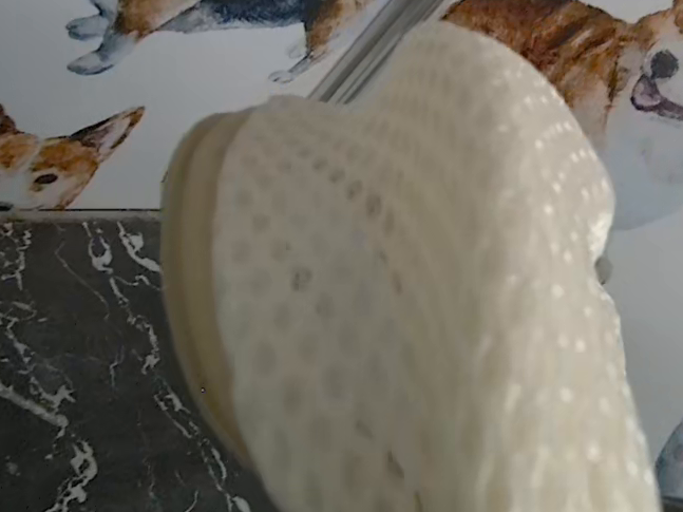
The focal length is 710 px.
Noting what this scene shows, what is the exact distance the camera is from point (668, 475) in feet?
2.04

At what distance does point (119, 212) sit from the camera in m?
0.78

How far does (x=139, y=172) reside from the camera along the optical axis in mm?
764

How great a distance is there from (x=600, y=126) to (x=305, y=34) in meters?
0.30

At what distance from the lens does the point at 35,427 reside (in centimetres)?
57.9

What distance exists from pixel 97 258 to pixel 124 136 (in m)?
0.10

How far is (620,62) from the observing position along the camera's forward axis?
62.9cm

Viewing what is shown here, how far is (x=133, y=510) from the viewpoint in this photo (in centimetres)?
58.1

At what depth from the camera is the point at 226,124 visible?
0.374 feet

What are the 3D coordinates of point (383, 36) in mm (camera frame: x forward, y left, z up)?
(758, -46, 222)

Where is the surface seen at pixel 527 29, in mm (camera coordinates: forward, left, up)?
(686, -187, 217)

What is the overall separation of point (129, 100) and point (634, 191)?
46.0 centimetres

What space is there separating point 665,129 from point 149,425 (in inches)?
19.43

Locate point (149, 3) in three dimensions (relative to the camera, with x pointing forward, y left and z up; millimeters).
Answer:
(600, 144, 189)

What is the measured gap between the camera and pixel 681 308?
60.7 centimetres

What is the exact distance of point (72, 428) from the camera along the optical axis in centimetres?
59.4

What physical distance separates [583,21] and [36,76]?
465 mm
